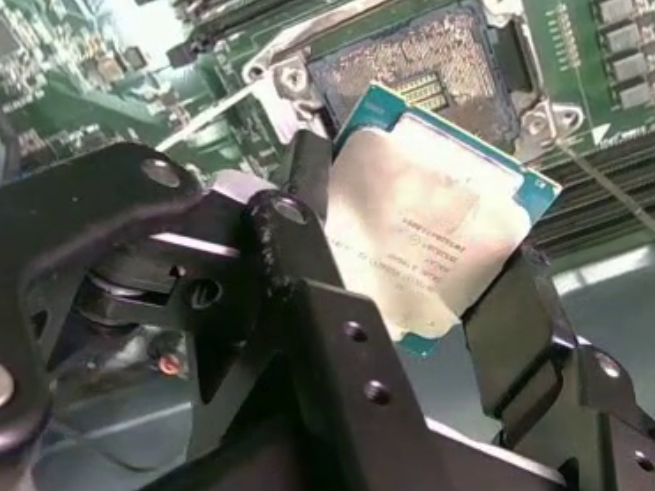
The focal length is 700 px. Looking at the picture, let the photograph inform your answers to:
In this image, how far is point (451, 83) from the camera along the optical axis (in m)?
0.238

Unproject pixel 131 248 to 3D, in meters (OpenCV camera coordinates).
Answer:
(-0.028, 0.000, 0.101)

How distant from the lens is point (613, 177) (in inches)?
10.02

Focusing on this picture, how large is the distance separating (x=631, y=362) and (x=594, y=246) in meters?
0.054

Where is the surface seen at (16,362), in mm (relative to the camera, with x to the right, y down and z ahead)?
(-29, 11, 65)

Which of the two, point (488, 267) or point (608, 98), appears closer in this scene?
point (488, 267)

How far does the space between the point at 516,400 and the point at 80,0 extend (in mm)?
191

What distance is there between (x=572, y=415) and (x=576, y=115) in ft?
0.543

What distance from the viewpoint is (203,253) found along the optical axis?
0.105 meters

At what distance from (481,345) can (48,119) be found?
185 millimetres

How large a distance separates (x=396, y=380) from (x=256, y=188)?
0.058 m

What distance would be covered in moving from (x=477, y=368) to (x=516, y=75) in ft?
0.431

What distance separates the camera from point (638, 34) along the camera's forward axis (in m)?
0.224

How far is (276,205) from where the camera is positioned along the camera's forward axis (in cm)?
11.4

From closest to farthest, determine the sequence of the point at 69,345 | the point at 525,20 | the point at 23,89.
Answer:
the point at 69,345 < the point at 525,20 < the point at 23,89

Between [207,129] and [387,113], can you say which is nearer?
[387,113]

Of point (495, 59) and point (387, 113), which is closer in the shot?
point (387, 113)

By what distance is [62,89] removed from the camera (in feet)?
0.821

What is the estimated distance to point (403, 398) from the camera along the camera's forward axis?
79mm

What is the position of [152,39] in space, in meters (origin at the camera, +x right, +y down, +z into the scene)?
(-0.058, -0.069, 0.239)

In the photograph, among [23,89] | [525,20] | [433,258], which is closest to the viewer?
[433,258]

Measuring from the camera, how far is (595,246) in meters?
0.271

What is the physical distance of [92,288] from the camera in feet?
0.335
